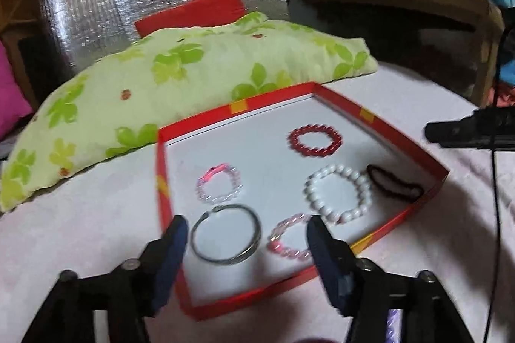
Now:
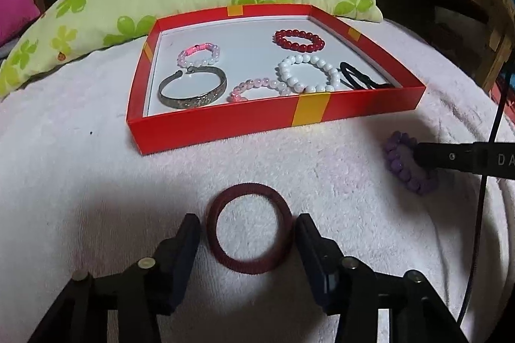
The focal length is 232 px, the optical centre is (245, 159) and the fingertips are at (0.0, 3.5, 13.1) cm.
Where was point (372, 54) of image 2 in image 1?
[389, 137]
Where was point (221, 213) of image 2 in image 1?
out of view
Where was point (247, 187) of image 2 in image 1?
[310, 341]
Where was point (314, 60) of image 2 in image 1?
[339, 169]
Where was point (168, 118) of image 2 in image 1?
[223, 304]
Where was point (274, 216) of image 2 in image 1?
out of view
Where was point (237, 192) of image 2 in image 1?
out of view
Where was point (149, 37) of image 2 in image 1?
[157, 159]
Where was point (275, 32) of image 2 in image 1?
[289, 134]
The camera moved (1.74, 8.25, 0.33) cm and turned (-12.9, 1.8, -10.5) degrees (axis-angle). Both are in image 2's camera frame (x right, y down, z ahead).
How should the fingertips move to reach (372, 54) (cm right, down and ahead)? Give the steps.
Same point in image 1: (389, 137)
Lens distortion: too large to triangulate
Depth by eye ≈ 23.7 cm
Right of the camera ≈ 15.9 cm
Down from the camera ≈ -13.2 cm
From the fingertips = (right, down, depth) - fingertips = (15.9, -13.2, 23.7) - (0.0, 3.5, 13.1) = (15.9, -16.7, 10.6) cm
Between the fingers? no
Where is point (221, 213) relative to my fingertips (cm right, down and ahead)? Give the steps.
Same point in image 1: out of view, so can't triangulate
Depth by eye ≈ 13.0 cm
Right of the camera = (x - centre x) * depth / focal length = (221 - 245) * 13.0 / 232 = -1.3 cm
Down from the camera = (y - centre y) * depth / focal length = (213 - 159) * 13.0 / 232 = 3.0 cm
From the fingertips = (right, down, depth) - fingertips = (-1.3, 3.0, 13.0) - (0.0, 3.5, 13.1) = (-1.3, -0.5, -0.1) cm
Between the fingers? yes
